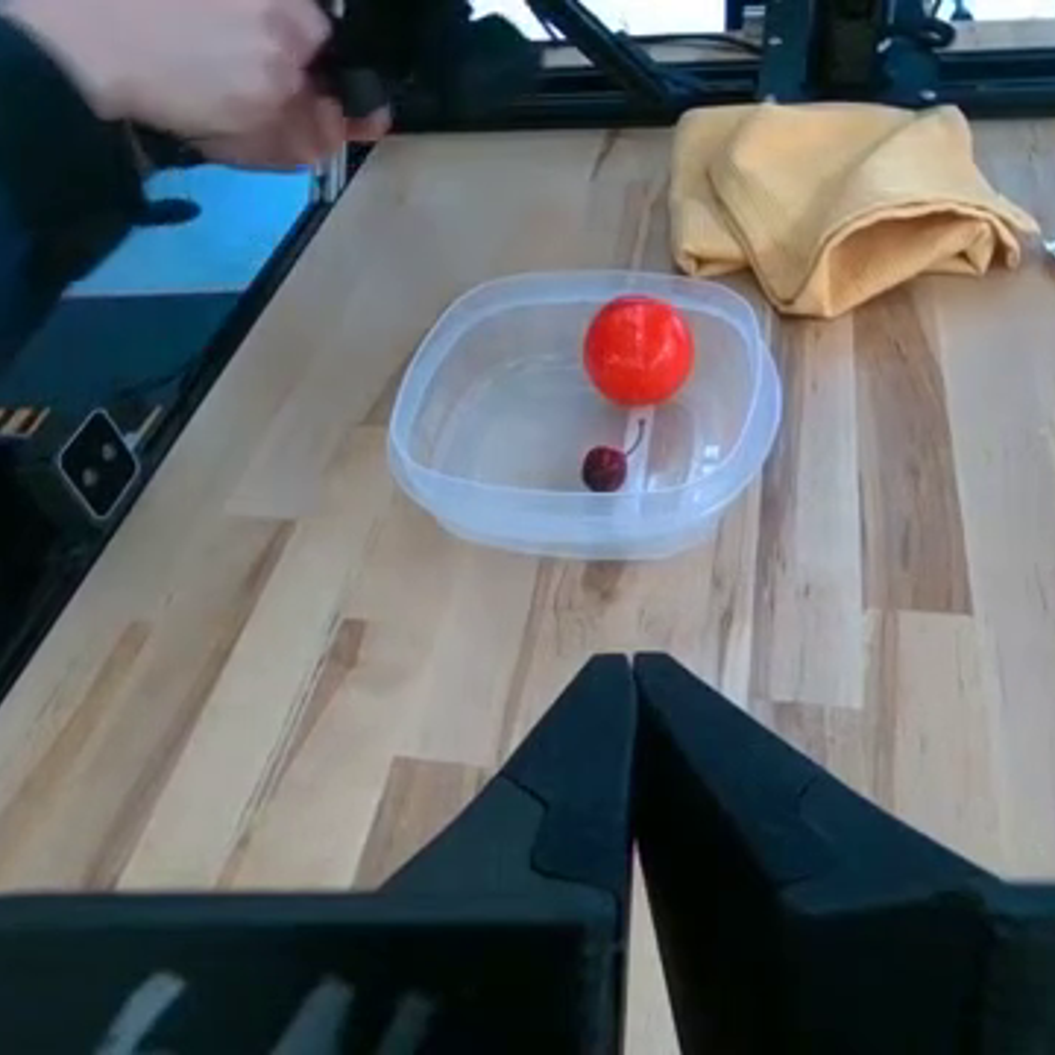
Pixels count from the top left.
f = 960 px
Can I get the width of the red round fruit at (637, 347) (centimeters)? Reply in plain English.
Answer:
In reality, the red round fruit at (637, 347) is 5.3 centimeters wide.
